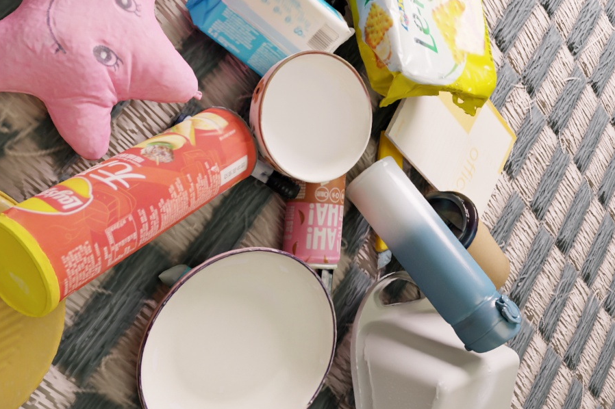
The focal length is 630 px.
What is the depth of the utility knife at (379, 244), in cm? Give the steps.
Edge pixels: (384, 131), (380, 269)
Real size parallel to the image plane ≈ 15.7 cm
Size in pixels = √((384 - 380)² + (269 - 131)²) = 138 px
Depth = focal length × real size / size in pixels = 630 × 15.7 / 138 = 71.7 cm
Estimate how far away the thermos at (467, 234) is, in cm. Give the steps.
Edge pixels: (431, 191), (504, 284)
Real size parallel to the image plane ≈ 13.8 cm
Size in pixels = √((504 - 431)² + (284 - 191)²) = 118 px
Depth = focal length × real size / size in pixels = 630 × 13.8 / 118 = 73.7 cm
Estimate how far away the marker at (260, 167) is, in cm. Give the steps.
Edge pixels: (177, 116), (297, 194)
Real size parallel to the image plane ≈ 13.2 cm
Size in pixels = √((297 - 177)² + (194 - 116)²) = 143 px
Depth = focal length × real size / size in pixels = 630 × 13.2 / 143 = 58.2 cm
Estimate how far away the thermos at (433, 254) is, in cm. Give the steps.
Edge pixels: (367, 169), (504, 343)
Real size parallel to the image plane ≈ 22.8 cm
Size in pixels = √((504 - 367)² + (343 - 169)²) = 221 px
Depth = focal length × real size / size in pixels = 630 × 22.8 / 221 = 65.0 cm
